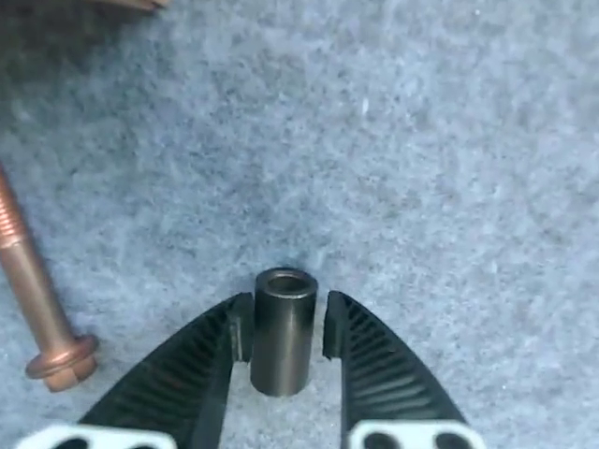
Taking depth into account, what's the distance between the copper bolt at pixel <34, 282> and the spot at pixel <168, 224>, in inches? That's roughly 1.6 in.
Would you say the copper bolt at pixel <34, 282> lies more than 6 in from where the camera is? No.
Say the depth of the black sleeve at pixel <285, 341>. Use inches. About 4.3 in.
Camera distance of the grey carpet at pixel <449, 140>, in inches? About 4.5 in.
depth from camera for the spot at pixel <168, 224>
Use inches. Maybe 4.8 in.
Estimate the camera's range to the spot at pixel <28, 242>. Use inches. About 4.7 in from the camera.
